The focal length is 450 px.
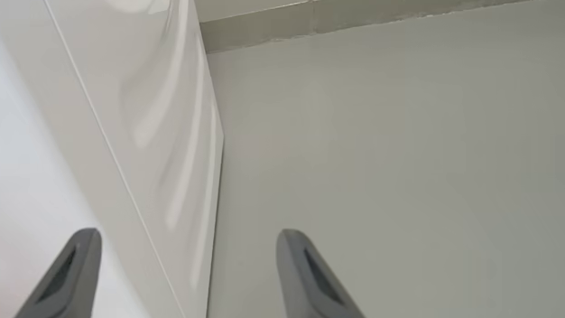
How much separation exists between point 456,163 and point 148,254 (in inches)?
15.34

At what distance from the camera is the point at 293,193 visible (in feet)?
1.808

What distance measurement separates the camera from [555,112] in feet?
1.944

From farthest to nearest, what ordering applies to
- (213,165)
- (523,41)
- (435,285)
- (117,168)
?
(523,41) > (213,165) > (435,285) > (117,168)

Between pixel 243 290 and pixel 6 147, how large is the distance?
330 millimetres

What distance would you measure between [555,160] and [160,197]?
433mm

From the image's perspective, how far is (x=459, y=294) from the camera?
44.3cm

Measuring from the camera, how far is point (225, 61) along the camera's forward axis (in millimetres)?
787

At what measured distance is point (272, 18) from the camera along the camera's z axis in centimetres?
77.6

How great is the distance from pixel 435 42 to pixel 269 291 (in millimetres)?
468

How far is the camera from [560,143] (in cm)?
55.9

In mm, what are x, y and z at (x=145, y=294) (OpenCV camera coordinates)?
(-87, 88, 275)

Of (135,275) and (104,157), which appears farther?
(135,275)

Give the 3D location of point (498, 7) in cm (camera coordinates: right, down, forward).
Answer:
(32.2, -23.1, 76.9)

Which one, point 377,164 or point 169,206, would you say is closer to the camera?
point 169,206

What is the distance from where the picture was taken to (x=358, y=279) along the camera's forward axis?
463mm

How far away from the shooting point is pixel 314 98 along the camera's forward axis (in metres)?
0.674

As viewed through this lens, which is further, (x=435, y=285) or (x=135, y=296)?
(x=435, y=285)

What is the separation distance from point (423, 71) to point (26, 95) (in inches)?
23.83

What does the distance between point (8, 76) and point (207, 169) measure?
0.353 m

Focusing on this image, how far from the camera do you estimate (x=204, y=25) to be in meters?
0.771

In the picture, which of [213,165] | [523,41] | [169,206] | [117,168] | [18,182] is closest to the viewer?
[18,182]

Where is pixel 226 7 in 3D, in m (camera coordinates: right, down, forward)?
(-0.100, -0.271, 0.793)
